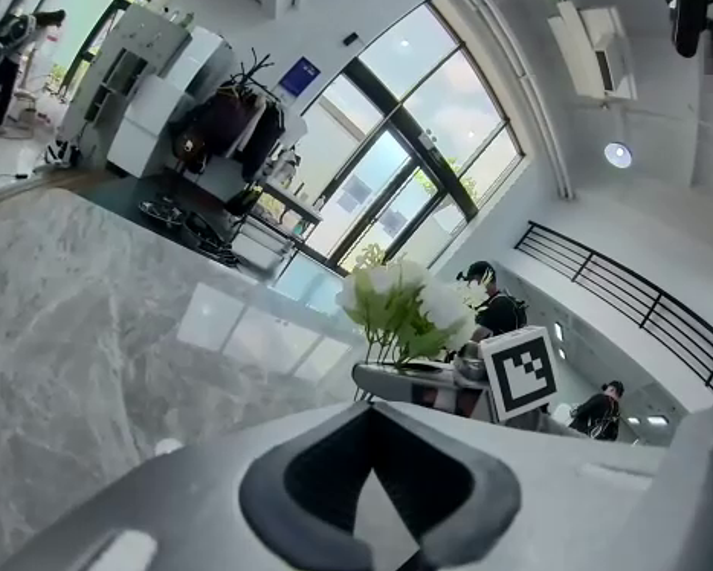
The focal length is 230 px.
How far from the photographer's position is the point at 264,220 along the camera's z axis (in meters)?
2.33

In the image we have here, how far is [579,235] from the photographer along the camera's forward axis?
11.296ft

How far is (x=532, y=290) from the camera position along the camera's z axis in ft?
14.17

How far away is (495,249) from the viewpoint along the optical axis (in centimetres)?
445.1

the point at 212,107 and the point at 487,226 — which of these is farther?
the point at 487,226

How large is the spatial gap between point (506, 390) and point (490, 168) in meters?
5.04

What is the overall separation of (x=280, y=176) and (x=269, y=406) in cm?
266.2

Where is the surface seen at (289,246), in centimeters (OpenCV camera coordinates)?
(-79.1, -45.9, 265.3)

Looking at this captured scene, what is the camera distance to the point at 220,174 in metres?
2.39

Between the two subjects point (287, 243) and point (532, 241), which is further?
point (532, 241)

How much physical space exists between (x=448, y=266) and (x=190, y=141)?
4.32 meters

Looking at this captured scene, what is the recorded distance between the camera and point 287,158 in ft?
8.15

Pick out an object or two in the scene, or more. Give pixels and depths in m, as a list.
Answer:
- flowers (403,306): 0.198 m

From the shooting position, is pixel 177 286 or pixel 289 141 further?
pixel 289 141

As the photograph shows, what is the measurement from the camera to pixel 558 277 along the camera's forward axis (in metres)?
3.54

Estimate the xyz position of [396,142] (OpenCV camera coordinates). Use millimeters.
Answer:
(594, -2209, 3203)

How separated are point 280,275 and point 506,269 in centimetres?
461.5

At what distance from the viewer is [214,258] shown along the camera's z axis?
1809mm
